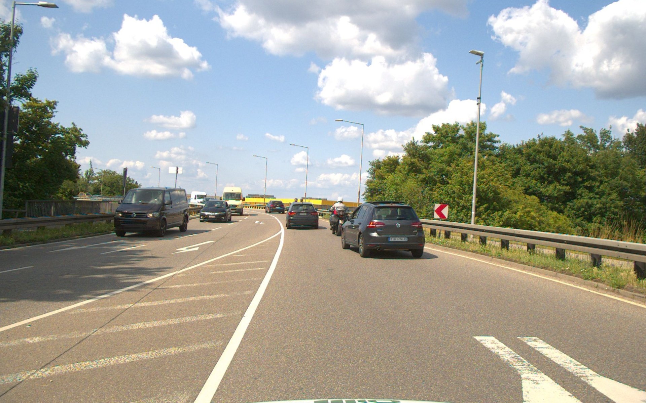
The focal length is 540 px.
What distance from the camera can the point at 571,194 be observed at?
50.4 metres

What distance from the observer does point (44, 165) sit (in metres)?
27.4

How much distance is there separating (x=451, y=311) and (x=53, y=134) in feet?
78.9

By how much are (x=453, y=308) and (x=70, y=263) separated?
936 centimetres

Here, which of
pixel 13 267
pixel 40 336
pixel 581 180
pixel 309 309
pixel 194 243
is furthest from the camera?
pixel 581 180

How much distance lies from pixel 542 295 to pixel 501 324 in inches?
109

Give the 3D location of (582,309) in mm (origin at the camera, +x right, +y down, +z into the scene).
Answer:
(3744, 1570, 7999)

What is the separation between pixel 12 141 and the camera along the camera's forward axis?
2131cm

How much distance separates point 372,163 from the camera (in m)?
51.6

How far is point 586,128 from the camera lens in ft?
177

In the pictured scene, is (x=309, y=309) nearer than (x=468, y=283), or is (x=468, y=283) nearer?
(x=309, y=309)

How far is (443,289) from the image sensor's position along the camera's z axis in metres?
9.52

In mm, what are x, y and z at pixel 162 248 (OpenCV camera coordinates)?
(-5216, 1513, 17084)

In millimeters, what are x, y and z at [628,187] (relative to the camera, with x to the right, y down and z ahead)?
(30546, -1080, 55253)

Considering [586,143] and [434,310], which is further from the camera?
[586,143]

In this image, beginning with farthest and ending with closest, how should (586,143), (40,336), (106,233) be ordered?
(586,143) > (106,233) > (40,336)

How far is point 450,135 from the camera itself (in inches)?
1975

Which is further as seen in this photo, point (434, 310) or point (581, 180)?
point (581, 180)

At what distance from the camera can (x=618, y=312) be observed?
7948mm

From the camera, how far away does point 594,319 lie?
24.1ft

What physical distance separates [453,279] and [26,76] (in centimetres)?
2218

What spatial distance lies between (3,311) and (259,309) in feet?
11.3

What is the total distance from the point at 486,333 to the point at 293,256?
357 inches
